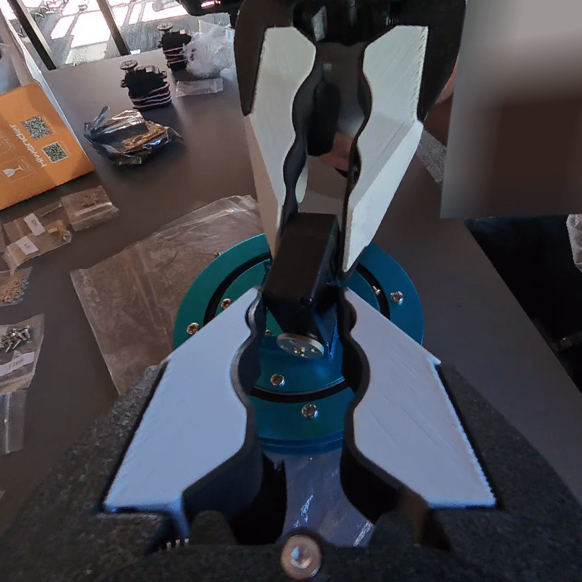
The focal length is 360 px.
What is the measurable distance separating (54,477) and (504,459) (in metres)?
0.085

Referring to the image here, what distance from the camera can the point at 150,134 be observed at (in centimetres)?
41.2

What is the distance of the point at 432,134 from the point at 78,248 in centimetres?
35.2

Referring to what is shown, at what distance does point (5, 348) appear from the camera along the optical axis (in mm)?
276

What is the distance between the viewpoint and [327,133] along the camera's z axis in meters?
0.202

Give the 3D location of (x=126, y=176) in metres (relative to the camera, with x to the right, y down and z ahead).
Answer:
(-0.173, -0.116, 0.400)

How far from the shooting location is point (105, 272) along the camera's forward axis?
0.314 m

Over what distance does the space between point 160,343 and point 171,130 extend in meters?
0.262

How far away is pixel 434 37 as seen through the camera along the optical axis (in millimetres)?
148

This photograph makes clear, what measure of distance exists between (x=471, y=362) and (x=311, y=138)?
0.168 metres

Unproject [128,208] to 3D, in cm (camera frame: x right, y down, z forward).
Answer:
(-15.8, -7.7, 36.6)

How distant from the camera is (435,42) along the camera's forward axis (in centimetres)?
14.8

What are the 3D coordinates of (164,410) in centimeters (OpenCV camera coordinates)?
(-2.8, 2.7, 7.9)

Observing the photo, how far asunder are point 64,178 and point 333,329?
1.229 feet

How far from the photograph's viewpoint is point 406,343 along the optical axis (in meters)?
0.099

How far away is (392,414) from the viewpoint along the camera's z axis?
7.6 cm

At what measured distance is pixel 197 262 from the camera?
1.011 ft

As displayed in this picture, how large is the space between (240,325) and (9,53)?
535mm
